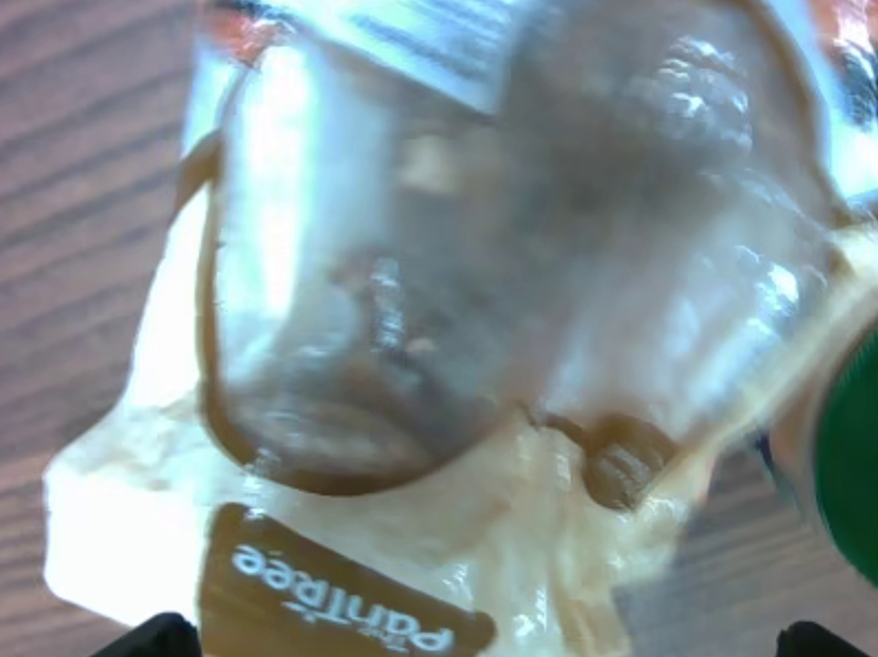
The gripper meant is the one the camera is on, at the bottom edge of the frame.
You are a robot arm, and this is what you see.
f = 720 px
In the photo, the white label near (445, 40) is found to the left of the gripper.
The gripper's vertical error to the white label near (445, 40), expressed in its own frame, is 0.076 meters up.
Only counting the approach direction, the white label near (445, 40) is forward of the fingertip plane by 0.103 meters.
